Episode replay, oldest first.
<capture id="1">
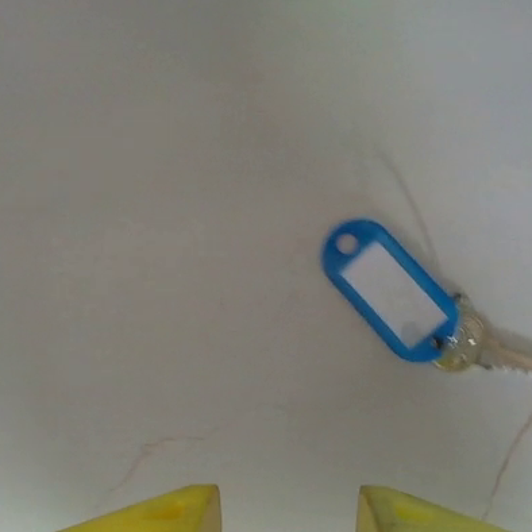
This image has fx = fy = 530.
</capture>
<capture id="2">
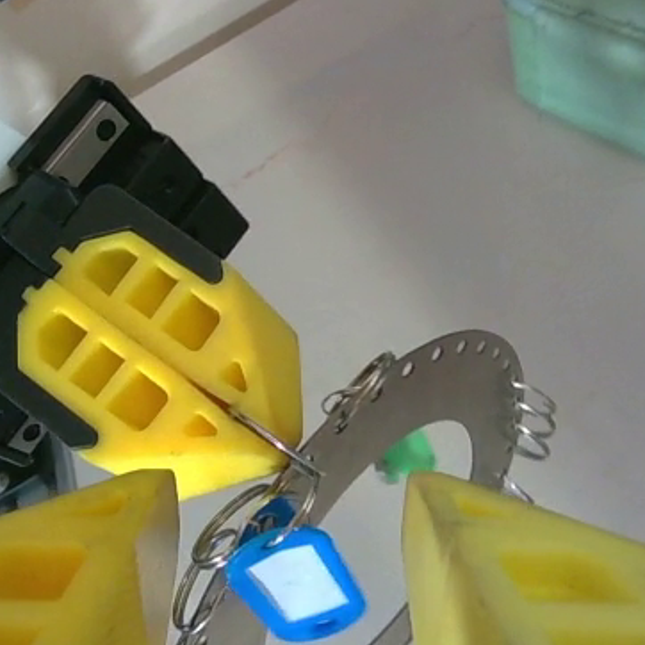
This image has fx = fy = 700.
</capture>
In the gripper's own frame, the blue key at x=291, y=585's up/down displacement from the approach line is 0.050 m down.
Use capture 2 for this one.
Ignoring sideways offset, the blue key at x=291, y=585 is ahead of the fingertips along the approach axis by 0.026 m.
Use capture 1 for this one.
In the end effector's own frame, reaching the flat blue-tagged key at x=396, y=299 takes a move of 0.031 m to the right, 0.009 m up and 0.072 m forward.
